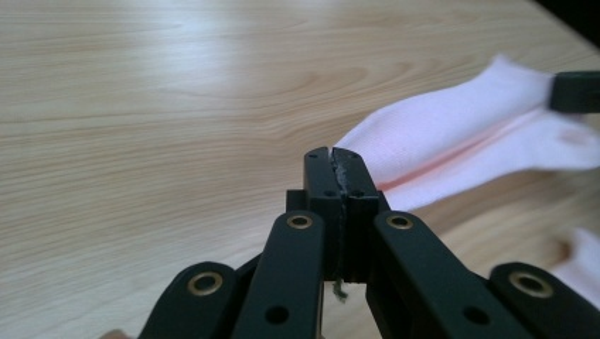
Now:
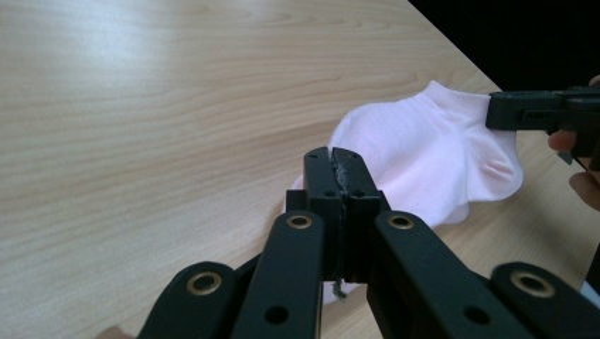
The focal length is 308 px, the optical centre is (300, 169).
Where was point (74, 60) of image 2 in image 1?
[170, 198]
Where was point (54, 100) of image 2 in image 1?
[149, 278]
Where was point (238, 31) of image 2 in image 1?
[354, 105]
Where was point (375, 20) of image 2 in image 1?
[507, 47]
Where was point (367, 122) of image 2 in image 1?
moved
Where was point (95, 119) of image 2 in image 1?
hidden
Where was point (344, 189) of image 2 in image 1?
on the gripper
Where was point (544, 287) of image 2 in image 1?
on the gripper
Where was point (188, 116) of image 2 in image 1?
hidden
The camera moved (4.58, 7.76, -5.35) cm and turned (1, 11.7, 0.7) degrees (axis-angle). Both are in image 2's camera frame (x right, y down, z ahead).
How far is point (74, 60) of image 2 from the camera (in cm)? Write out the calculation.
In image 1: (170, 198)
Lens distortion: small
Corrected for the turn = (170, 198) rotated by (-1, -11.7, -0.7) degrees = (88, 209)
Shift in y = 209 - 60 = 149 px
Pixels from centre = 209 - 169 = 40 px
Depth = (focal length * move down - pixels from centre * move ahead) / shift = (308 * 7.76 - 40 * (-5.35)) / 149 = (2390.08 - (-214)) / 149 = 2604.08 / 149 = 17.5 cm
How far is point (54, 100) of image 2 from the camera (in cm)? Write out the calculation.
In image 1: (149, 278)
Lens distortion: small
Corrected for the turn = (149, 278) rotated by (-1, -11.7, -0.7) degrees = (61, 302)
Shift in y = 302 - 100 = 202 px
Pixels from centre = 302 - 169 = 133 px
Depth = (focal length * move down - pixels from centre * move ahead) / shift = (308 * 7.76 - 133 * (-5.35)) / 202 = (2390.08 - (-711.55)) / 202 = 3101.63 / 202 = 15.4 cm
